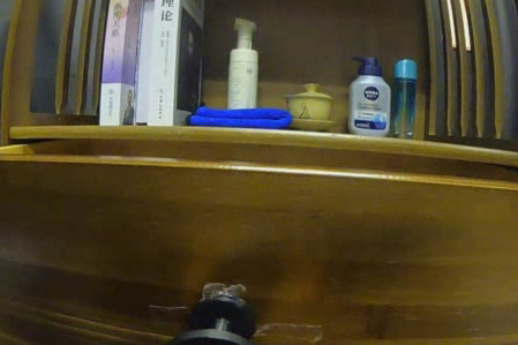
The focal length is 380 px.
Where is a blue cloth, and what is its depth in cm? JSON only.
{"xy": [262, 117], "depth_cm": 48.9}
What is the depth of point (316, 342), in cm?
15.3
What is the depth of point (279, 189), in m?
0.137
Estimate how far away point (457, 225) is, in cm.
12.9
